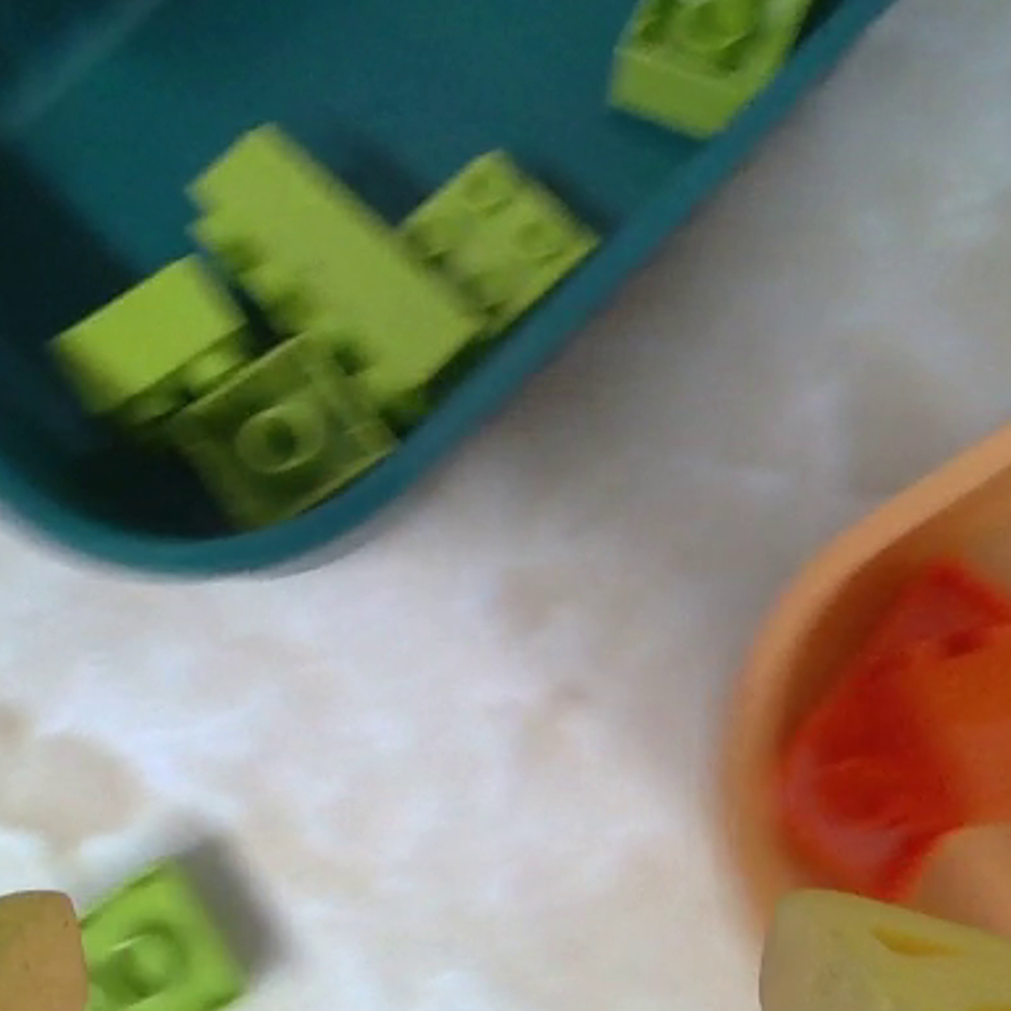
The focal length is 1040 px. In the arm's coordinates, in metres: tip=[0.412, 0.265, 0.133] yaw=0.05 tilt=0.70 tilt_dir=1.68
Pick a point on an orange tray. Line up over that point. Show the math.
Orange tray: pixel (773, 676)
Going straight down, the gripper lands at: (450, 872)
Gap right in the picture ~ 0.050 m
Gap up in the picture ~ 0.031 m
Picture right, in the arm's axes = (cos(yaw), sin(yaw)) = (cos(0.05), sin(0.05)) = (0.999, 0.050)
Picture up, in the arm's axes = (-sin(yaw), cos(yaw)) = (-0.050, 0.999)
Move = gap right * picture right + gap up * picture up = 0.050 * (0.999, 0.050) + 0.031 * (-0.050, 0.999) = (0.048, 0.033) m
New position = tip + move = (0.412, 0.265) + (0.048, 0.033) = (0.460, 0.298) m
Distance to move = sqrt(0.048**2 + 0.033**2) = 0.058 m
Already lined up (within 0.02 m)? 0.058 >= 0.02, so no
